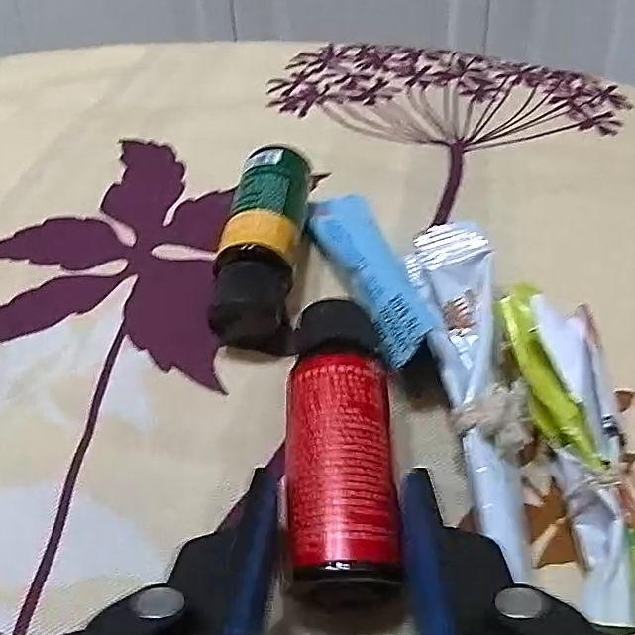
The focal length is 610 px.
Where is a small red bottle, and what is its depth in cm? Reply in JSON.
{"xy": [343, 527], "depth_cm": 10.8}
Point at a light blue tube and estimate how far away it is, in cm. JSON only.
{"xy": [343, 227], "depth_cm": 18.7}
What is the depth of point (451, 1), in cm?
90.7
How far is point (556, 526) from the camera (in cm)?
12.8
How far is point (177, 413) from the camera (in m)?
0.152
